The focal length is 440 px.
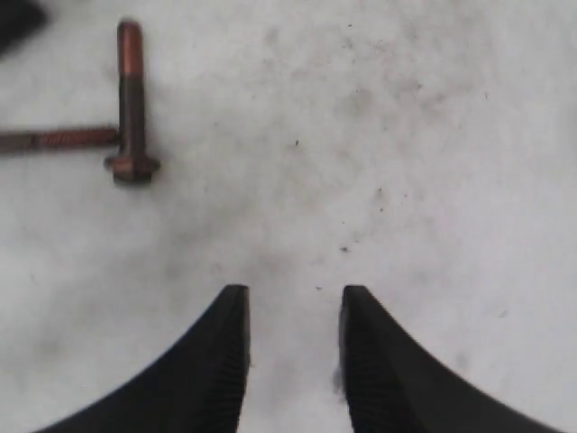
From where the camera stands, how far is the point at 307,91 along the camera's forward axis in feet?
0.681

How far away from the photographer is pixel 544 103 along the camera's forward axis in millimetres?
257

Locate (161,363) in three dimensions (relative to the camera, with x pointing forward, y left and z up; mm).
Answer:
(78, 22, -29)

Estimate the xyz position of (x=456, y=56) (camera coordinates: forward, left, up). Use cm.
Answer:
(24.0, -8.9, 7.5)

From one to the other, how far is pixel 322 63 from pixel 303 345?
12.9 cm

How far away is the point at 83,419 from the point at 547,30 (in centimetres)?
30.2

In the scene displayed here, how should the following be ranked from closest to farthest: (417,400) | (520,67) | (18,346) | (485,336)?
1. (417,400)
2. (18,346)
3. (485,336)
4. (520,67)

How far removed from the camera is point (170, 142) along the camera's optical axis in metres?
0.183

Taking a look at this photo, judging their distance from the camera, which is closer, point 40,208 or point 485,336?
point 40,208

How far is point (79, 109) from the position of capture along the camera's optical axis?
17.3 cm

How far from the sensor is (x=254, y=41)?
0.202m

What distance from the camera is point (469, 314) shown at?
22.3 centimetres

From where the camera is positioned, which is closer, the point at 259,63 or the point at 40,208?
the point at 40,208

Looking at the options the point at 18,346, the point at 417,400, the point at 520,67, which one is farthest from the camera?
the point at 520,67

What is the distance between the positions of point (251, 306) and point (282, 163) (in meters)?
0.063

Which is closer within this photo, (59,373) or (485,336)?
(59,373)

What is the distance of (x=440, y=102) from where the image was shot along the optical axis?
23.3cm

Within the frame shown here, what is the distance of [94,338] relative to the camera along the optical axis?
0.534 feet

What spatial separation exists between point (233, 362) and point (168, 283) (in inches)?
3.47

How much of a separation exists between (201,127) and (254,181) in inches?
1.26

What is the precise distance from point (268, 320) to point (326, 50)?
0.421 feet

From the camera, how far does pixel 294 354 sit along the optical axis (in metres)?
0.189

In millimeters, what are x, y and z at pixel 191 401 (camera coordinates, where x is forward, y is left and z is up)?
(66, 14, -30)
